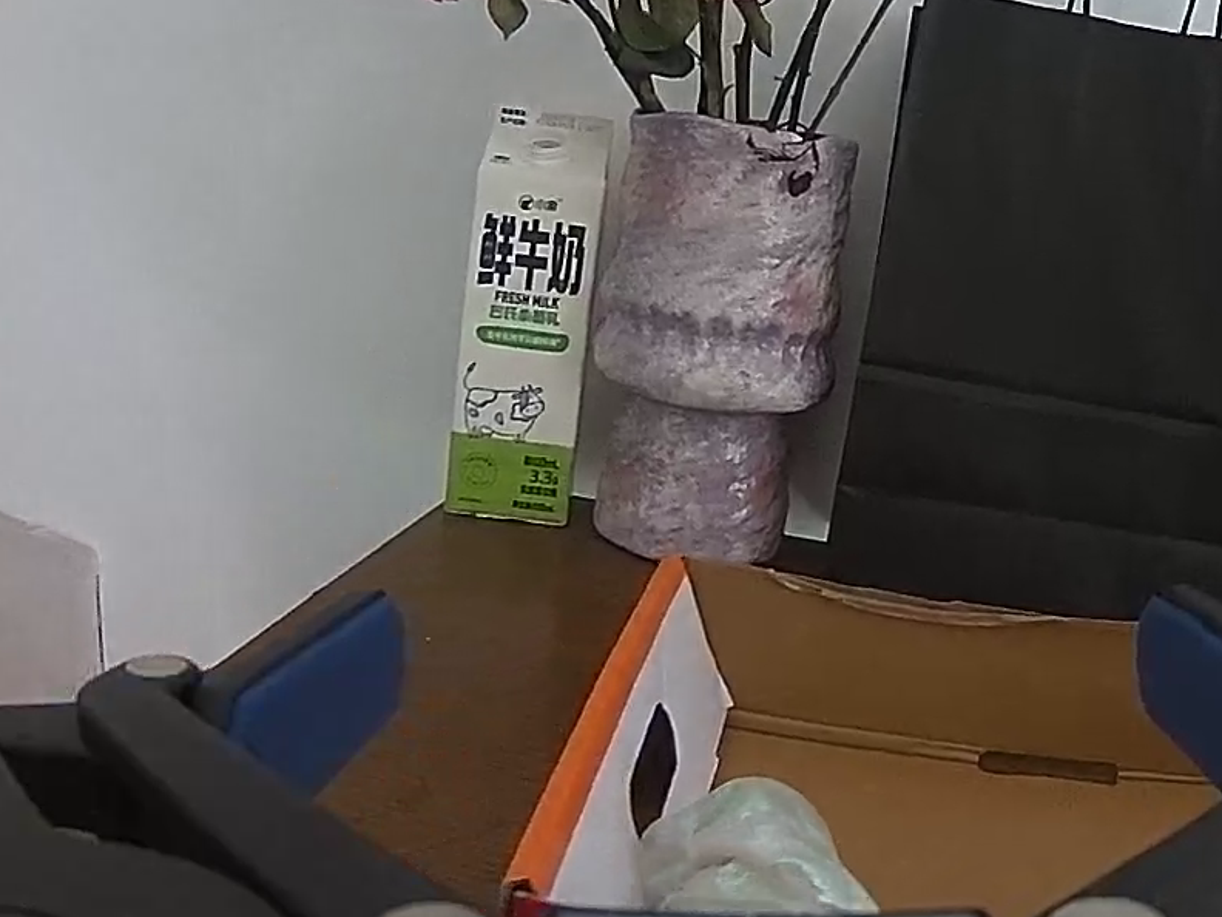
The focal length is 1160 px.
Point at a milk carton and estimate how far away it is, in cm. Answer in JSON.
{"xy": [546, 167], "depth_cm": 63.7}
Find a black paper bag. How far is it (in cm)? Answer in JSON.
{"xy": [1120, 236], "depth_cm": 58.5}
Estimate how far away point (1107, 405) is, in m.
0.591
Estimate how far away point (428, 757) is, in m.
0.395
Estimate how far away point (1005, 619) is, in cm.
43.8
